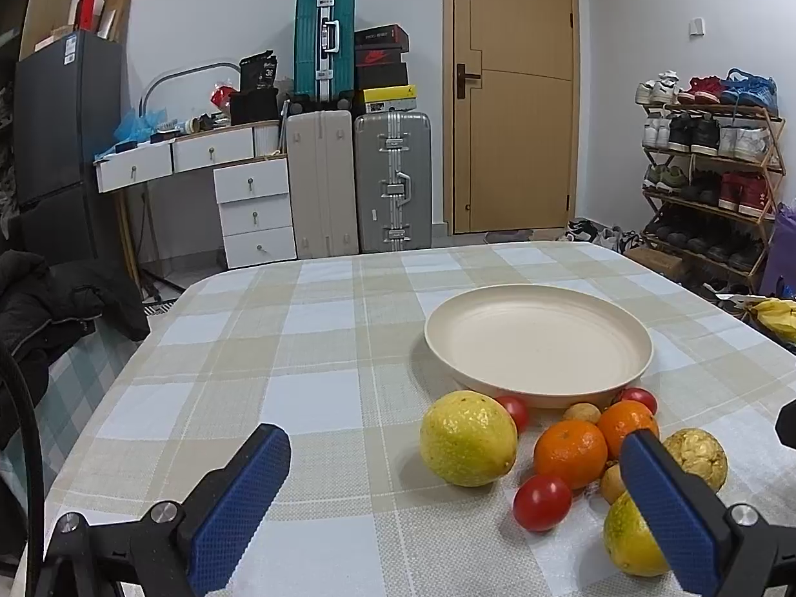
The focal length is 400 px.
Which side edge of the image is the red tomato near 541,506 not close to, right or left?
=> left
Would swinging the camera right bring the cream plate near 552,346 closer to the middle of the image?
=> yes
